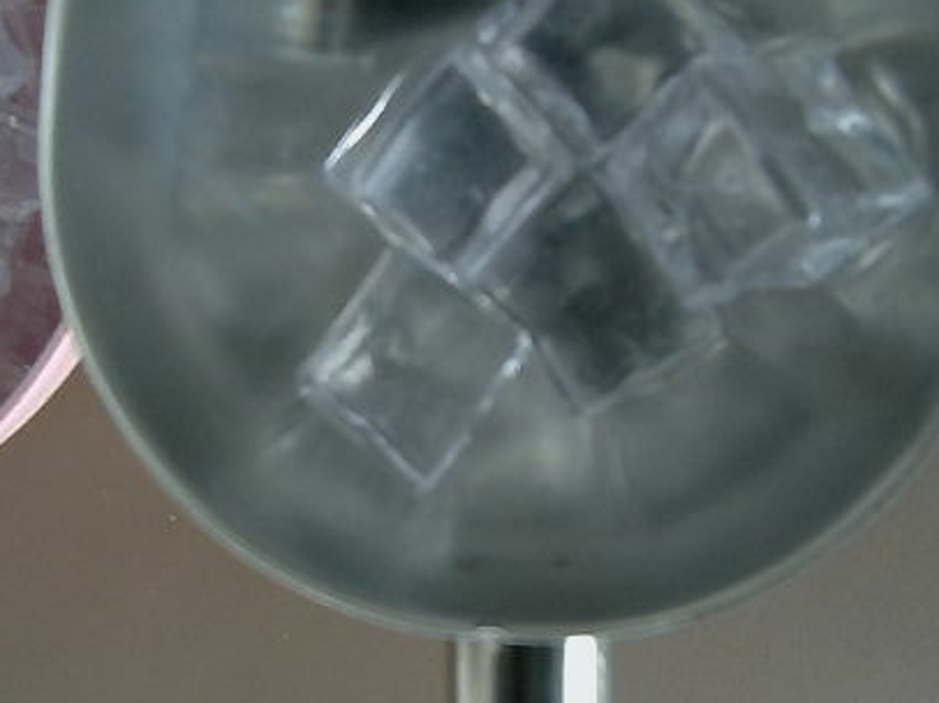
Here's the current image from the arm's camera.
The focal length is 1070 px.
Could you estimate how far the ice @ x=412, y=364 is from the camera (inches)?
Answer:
Around 4.2 in.
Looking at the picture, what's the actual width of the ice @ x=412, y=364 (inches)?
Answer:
Around 0.7 in.
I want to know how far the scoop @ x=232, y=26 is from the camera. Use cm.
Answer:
Around 10.9 cm.
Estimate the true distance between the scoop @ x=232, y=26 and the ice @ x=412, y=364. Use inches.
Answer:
Around 1.5 in.
